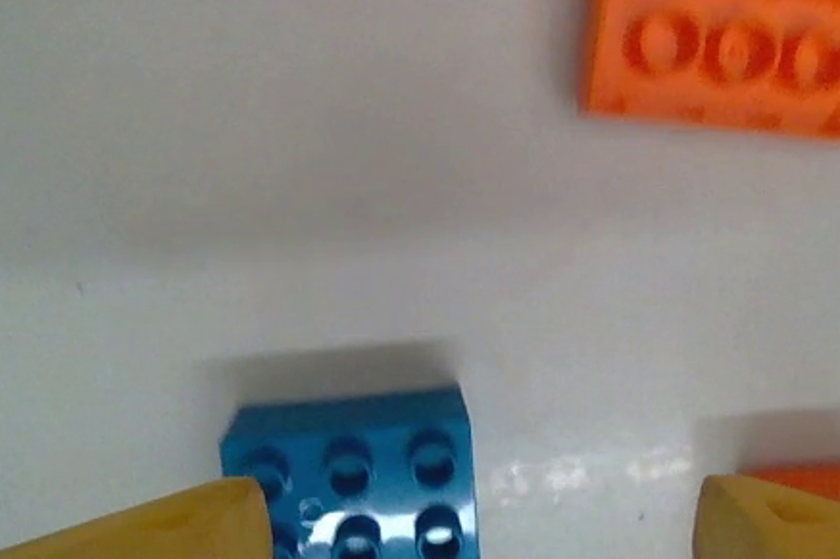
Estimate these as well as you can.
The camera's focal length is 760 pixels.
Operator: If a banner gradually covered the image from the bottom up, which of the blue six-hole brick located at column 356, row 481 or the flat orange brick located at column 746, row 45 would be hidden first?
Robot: The blue six-hole brick
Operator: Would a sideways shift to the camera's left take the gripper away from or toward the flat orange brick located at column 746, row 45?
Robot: Away from
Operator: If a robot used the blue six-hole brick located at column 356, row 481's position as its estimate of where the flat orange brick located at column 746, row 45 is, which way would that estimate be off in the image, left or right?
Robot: Left
